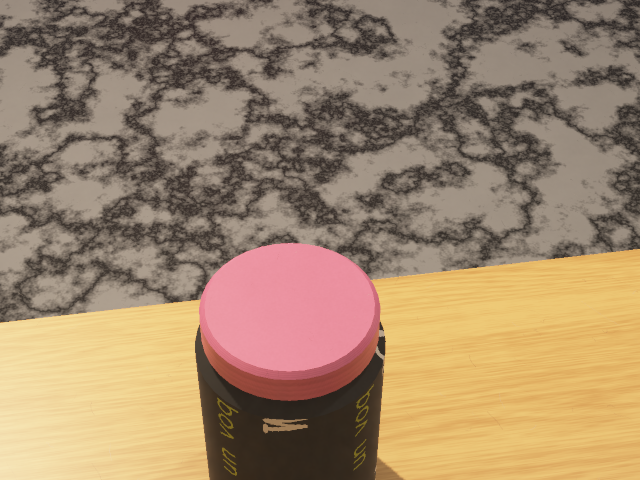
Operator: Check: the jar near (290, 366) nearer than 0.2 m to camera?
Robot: No
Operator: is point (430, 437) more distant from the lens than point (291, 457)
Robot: Yes
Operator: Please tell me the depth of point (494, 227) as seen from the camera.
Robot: 1.431 m
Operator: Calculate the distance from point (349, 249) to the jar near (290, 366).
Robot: 1.044 m
